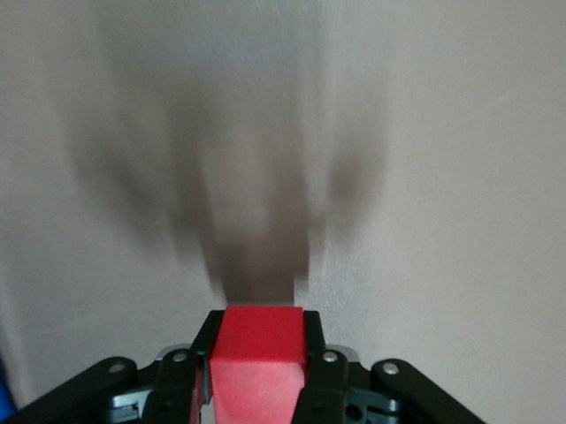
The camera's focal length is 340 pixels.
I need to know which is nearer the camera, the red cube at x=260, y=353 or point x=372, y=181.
The red cube at x=260, y=353
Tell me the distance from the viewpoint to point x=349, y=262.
~16.7 cm
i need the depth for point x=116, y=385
~10.3 cm
